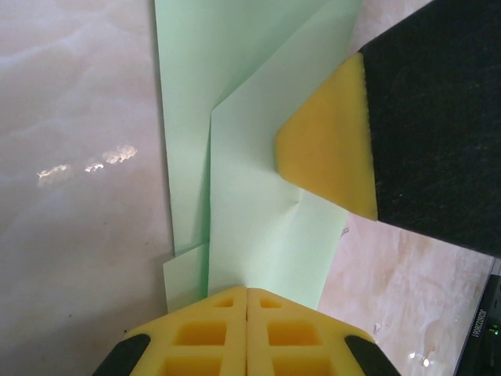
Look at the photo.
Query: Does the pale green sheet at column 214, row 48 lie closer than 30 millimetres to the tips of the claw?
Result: no
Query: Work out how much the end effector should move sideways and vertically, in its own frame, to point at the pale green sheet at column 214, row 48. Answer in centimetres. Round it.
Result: 1 to the left / 7 up
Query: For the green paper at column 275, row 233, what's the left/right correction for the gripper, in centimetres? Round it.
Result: 1 to the right
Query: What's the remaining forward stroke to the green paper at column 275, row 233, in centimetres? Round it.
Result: 3
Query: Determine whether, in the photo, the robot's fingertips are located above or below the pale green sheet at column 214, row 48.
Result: below
